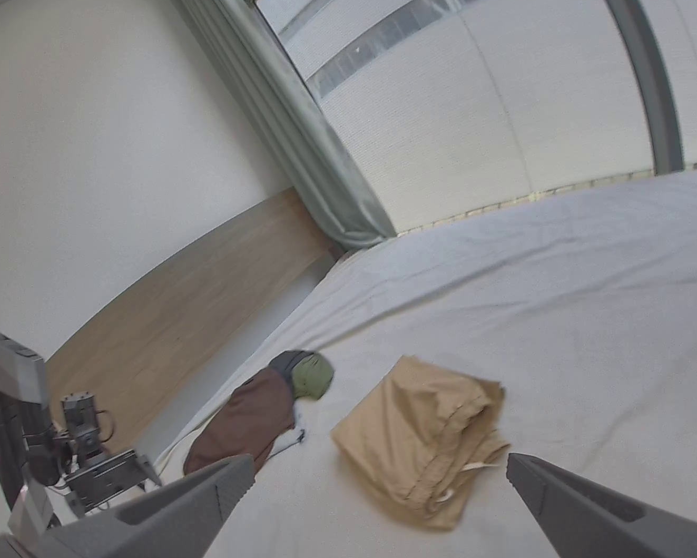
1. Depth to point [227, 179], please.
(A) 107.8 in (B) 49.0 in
(B)
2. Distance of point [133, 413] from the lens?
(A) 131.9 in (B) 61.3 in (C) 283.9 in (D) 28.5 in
(D)
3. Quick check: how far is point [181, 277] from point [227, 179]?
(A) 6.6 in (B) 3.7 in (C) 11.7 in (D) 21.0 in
(D)
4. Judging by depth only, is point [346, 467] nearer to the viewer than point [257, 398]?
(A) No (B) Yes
(B)
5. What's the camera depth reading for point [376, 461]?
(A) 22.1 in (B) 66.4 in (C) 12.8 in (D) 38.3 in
(C)
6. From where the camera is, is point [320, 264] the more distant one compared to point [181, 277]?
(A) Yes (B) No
(A)
